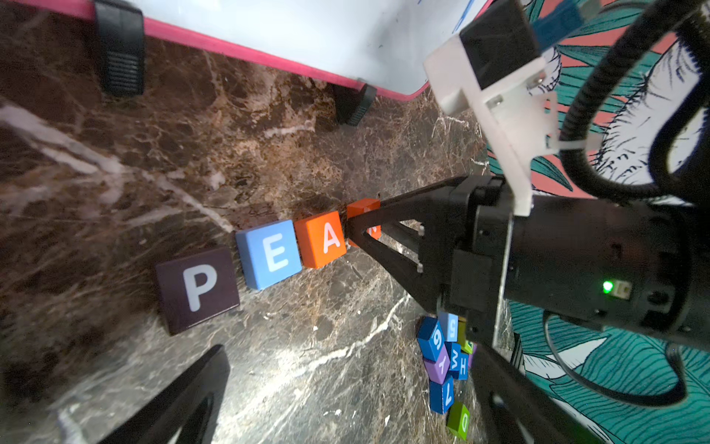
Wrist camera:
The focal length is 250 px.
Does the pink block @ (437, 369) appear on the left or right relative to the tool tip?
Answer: right
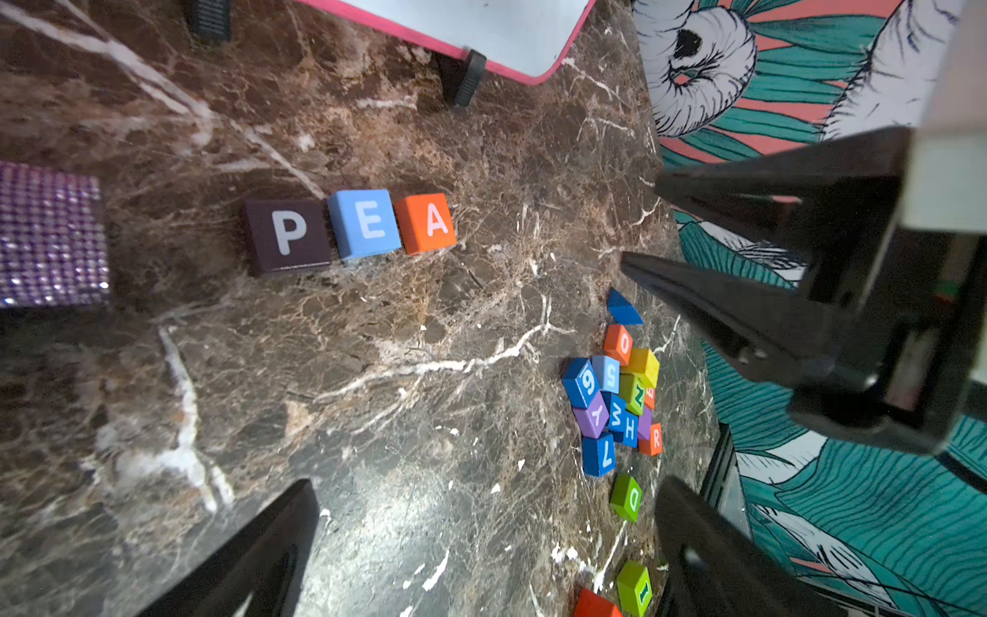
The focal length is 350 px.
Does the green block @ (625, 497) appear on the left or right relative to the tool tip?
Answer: right
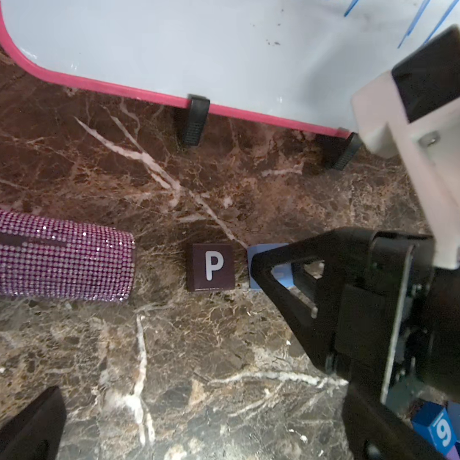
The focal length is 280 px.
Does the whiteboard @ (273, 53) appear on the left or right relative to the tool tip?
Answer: right
